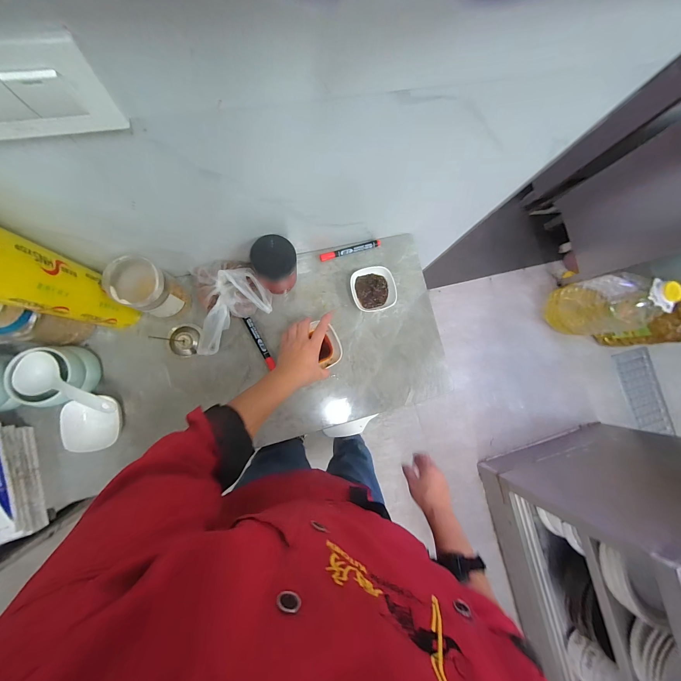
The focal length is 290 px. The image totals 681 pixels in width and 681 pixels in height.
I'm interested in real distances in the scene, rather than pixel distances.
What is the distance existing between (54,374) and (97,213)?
0.298 metres

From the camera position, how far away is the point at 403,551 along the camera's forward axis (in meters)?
0.312

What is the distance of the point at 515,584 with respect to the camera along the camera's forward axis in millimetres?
1353

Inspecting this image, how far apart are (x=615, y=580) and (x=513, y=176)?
1.236m

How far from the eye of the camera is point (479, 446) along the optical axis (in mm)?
1457

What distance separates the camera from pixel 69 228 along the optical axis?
1.346ft

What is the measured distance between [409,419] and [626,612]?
2.938 ft

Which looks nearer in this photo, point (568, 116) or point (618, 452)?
point (568, 116)

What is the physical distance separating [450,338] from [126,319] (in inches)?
55.03

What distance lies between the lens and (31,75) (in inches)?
8.17

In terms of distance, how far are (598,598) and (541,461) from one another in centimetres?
49.2

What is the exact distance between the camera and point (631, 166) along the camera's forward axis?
1.114 m

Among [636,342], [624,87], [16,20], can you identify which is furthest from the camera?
[636,342]

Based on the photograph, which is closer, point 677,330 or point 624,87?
point 624,87

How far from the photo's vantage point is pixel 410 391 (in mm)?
672

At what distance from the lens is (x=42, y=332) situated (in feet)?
1.595

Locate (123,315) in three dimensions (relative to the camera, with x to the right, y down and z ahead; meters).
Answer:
(-0.415, -0.049, 0.553)

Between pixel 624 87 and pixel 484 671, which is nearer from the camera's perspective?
pixel 484 671

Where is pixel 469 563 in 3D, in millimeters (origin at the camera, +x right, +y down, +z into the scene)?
(189, 327, 424)

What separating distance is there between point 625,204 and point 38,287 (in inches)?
71.33

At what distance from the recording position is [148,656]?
14.1 centimetres

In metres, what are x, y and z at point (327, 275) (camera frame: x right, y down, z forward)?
(-0.030, -0.151, 0.670)

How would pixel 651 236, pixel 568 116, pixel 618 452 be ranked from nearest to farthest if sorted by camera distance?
pixel 568 116
pixel 651 236
pixel 618 452
